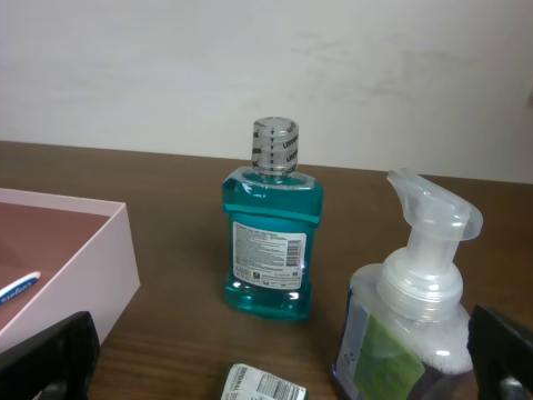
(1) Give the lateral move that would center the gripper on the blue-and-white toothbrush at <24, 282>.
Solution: left: 23.2 centimeters
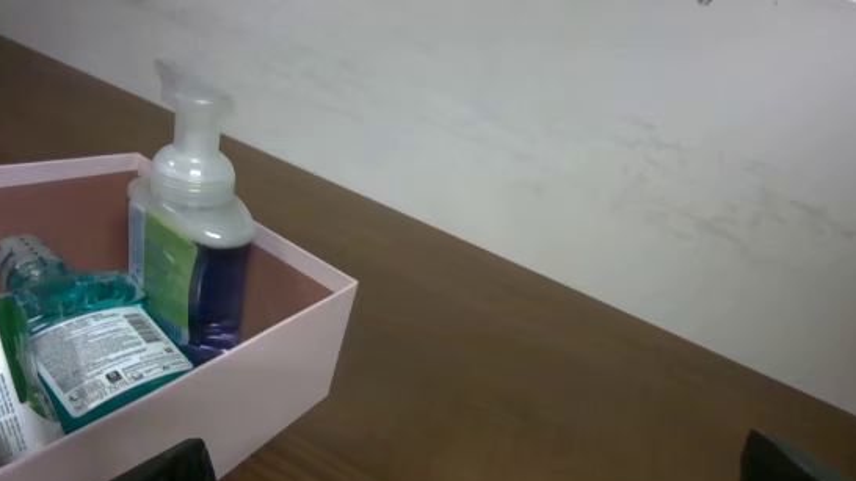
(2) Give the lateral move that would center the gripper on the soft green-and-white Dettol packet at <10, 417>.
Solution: left: 18.2 centimeters
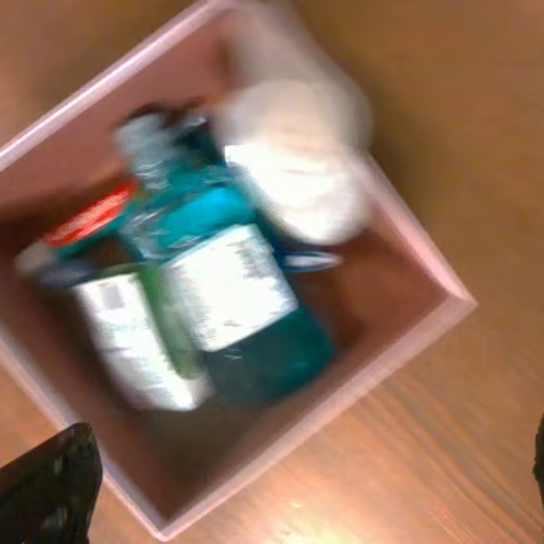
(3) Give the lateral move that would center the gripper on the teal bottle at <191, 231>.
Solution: left: 6.4 centimeters
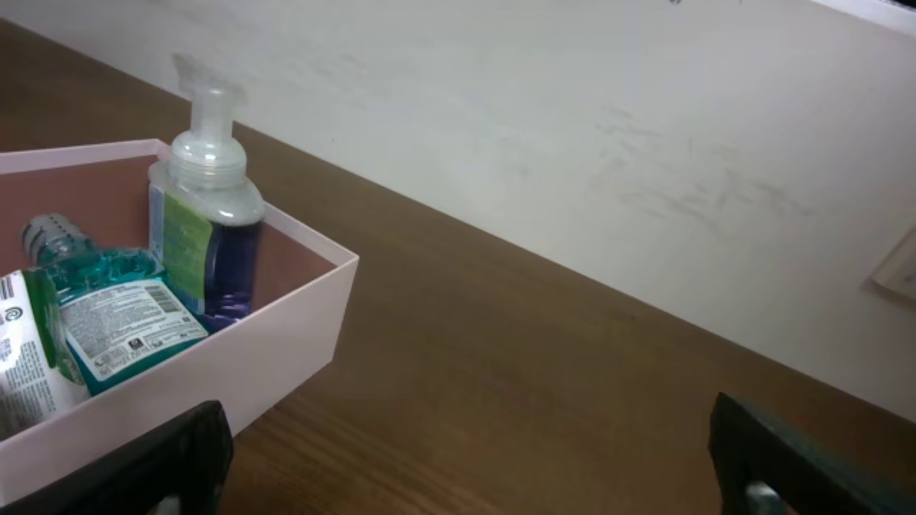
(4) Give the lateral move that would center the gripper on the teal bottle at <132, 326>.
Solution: left: 17.9 centimeters
